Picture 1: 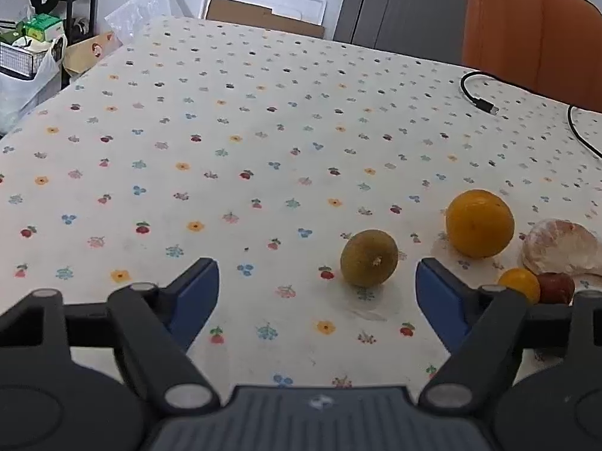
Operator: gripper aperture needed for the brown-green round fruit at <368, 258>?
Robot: 2.5 centimeters
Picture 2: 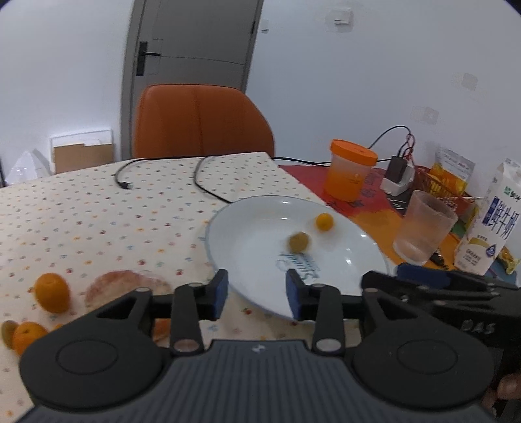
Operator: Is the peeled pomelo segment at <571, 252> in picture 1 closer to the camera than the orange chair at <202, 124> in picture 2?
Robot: yep
